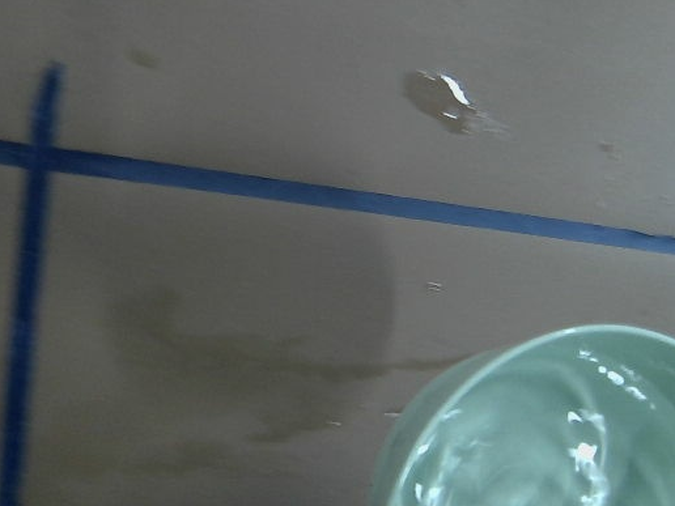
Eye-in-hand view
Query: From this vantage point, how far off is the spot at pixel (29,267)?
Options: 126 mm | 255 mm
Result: 255 mm
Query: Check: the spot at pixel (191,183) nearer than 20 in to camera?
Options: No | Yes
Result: Yes
